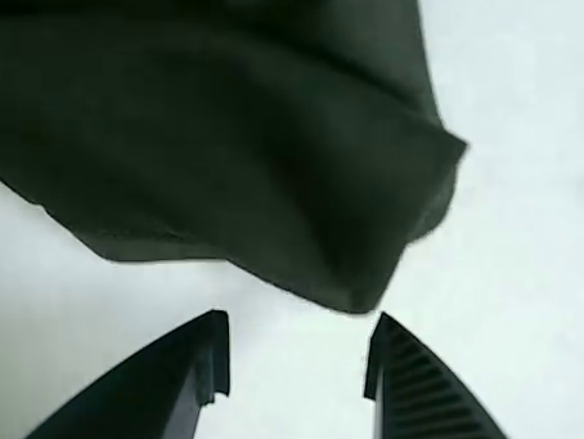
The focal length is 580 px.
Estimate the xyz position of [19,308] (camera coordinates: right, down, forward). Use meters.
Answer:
(-0.081, 0.026, 0.167)

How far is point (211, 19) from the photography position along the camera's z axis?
13.3 cm

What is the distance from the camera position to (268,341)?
174mm

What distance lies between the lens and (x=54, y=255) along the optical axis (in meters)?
0.160

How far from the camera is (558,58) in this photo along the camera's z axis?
0.471 ft

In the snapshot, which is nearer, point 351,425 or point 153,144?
point 153,144

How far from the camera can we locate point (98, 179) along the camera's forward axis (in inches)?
5.72

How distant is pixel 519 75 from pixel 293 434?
0.406 ft

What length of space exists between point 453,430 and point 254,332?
3.39 inches

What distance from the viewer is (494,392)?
0.182 m

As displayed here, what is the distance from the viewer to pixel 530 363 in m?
0.178

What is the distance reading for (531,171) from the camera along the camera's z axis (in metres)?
0.155

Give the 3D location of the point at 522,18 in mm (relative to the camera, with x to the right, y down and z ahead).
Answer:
(52, -45, 140)

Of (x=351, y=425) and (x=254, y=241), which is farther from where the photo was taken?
(x=351, y=425)

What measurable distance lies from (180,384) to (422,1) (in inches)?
3.90

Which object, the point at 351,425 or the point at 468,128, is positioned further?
the point at 351,425

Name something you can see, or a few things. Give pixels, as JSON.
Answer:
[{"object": "black shirt", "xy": [197, 108]}]

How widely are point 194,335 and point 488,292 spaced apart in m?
0.088
